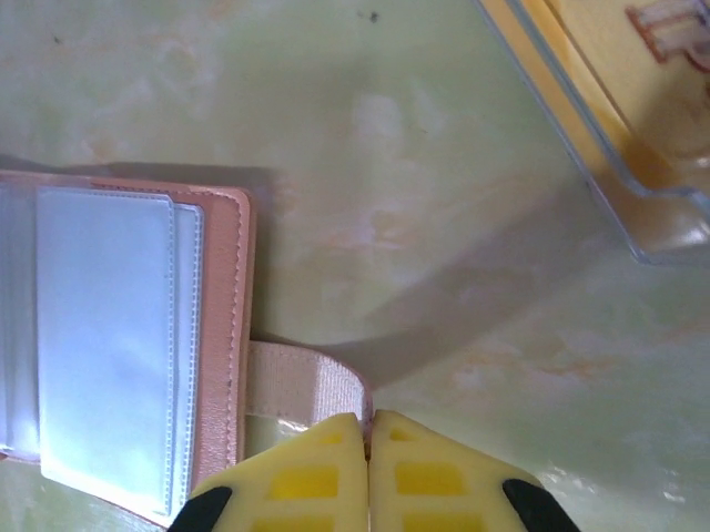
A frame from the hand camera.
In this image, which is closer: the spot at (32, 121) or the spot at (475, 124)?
I'd say the spot at (475, 124).

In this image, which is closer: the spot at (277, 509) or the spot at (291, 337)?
I'd say the spot at (277, 509).

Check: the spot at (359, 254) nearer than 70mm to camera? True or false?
false

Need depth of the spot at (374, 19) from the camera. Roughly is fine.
102mm.

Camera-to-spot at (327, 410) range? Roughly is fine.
That's 115mm.

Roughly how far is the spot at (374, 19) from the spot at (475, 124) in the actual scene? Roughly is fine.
Looks like 35mm.

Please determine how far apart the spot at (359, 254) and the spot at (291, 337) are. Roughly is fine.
Somewhere around 31mm.

